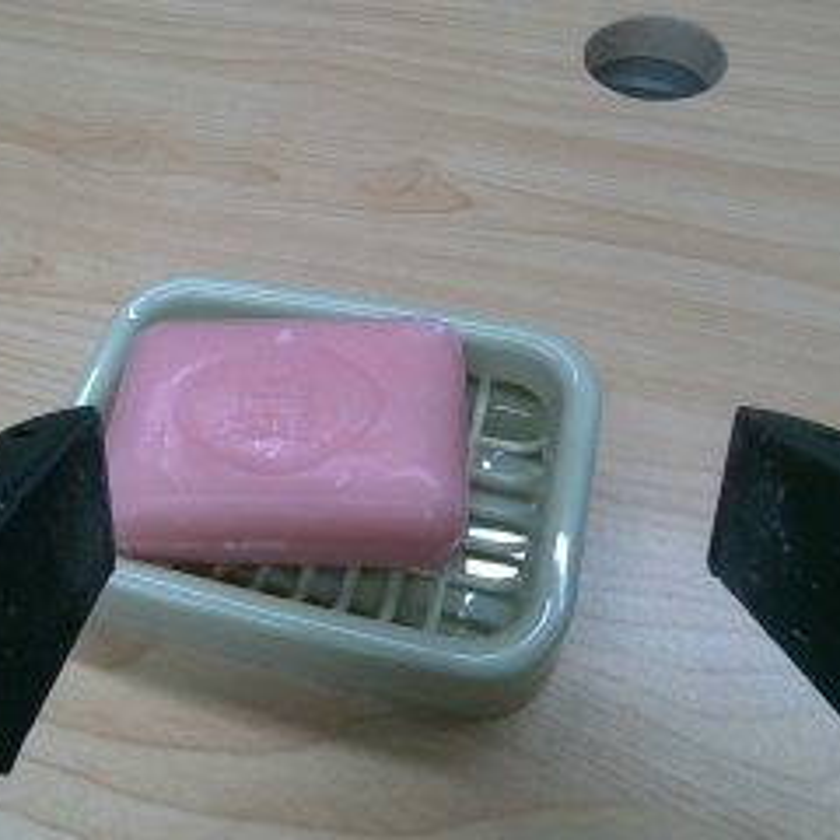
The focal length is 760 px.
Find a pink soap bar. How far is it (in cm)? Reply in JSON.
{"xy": [285, 428], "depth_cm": 15.8}
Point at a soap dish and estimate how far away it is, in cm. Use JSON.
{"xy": [428, 638], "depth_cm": 14.7}
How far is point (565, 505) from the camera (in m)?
0.156
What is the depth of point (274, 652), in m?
0.162
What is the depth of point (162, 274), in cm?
24.5
